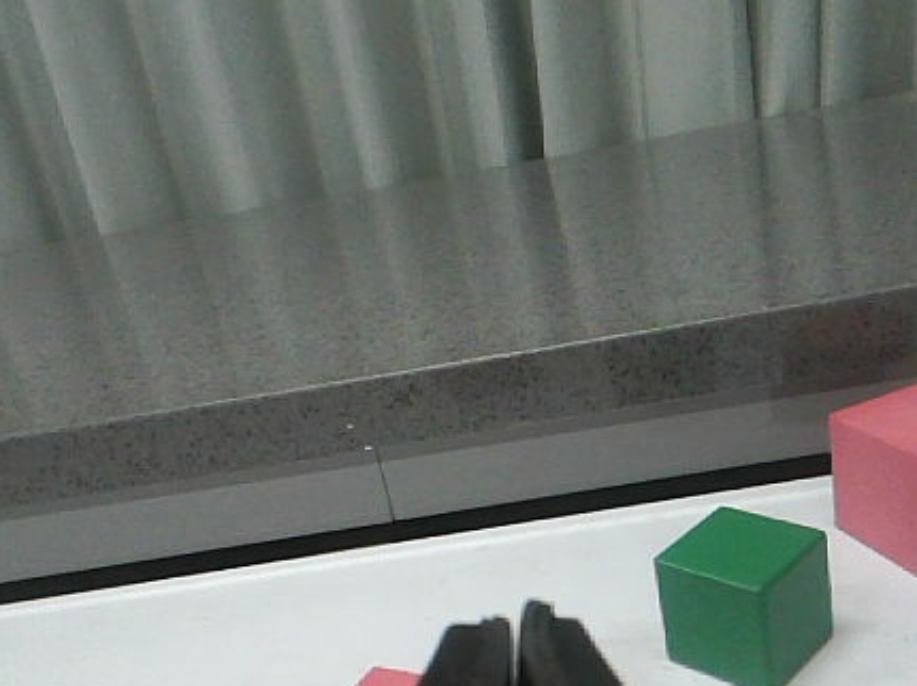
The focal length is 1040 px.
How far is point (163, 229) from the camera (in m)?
1.129
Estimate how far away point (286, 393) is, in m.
0.536
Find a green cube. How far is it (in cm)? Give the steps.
Pixel: (745, 591)
Edges: (657, 579), (831, 622)
Size in the image = √((831 - 657)² + (622 - 579)²) = 179 px
True size ≈ 7.3 cm
Depth = focal length · true size / size in the image = 1040 · 7.3 / 179 = 42.4 cm
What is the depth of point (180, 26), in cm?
108.9
